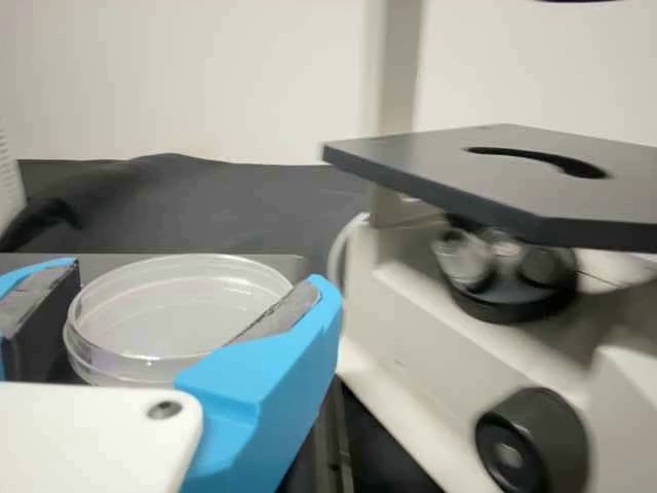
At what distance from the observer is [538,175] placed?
214 millimetres

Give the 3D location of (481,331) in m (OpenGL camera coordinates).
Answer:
(0.083, -0.044, -0.237)

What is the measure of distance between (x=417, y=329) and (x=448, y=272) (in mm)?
46

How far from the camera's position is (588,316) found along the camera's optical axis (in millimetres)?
227

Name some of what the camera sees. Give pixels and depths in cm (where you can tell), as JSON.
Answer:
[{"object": "petri dish", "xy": [175, 307]}, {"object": "objectives", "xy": [484, 257], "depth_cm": 23.4}, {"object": "black stage", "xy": [431, 175], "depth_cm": 21.6}]

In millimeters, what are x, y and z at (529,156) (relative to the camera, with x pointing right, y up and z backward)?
(123, 55, -271)

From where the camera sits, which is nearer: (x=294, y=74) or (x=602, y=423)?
(x=602, y=423)

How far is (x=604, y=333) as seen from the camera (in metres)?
0.217

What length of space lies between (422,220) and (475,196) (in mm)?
138

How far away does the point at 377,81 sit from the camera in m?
0.315

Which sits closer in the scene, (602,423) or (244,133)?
(602,423)

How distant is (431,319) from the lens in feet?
0.857

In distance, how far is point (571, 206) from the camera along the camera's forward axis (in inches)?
6.62

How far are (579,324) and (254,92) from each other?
2.420 ft

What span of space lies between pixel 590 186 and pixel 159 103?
33.39 inches

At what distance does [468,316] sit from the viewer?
0.251 m

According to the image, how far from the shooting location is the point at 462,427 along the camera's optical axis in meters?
0.246

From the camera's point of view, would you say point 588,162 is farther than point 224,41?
No
